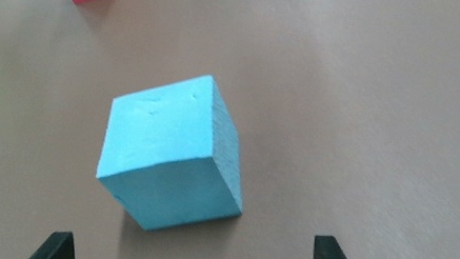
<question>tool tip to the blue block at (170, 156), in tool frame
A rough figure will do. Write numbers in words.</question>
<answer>Two centimetres to the left; two centimetres up; four centimetres forward.</answer>
